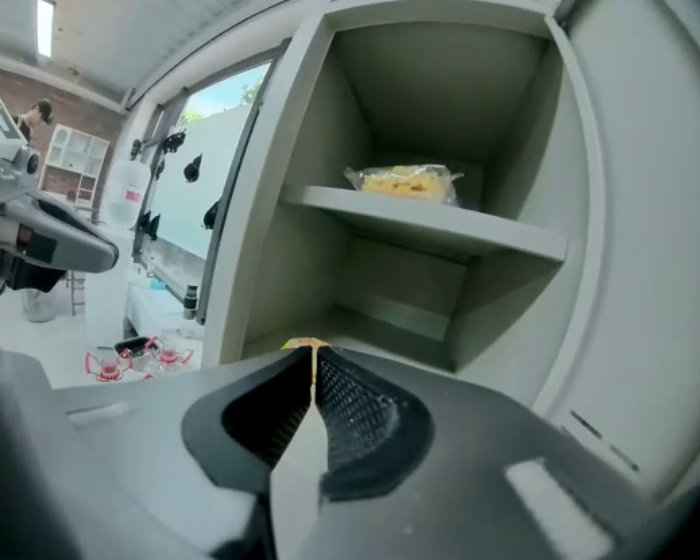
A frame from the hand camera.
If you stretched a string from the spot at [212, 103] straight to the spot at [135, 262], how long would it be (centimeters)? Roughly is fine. 175
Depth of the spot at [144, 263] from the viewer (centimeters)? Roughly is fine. 139
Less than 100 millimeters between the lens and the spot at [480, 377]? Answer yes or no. no
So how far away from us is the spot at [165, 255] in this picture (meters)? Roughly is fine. 1.41
